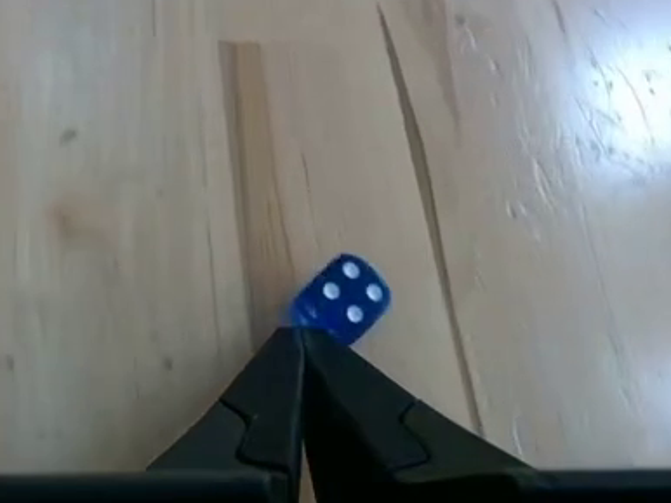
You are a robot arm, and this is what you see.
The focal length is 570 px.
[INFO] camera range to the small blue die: 10.6 centimetres.
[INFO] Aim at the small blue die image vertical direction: Up.
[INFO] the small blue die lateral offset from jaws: 0.6 centimetres to the right.
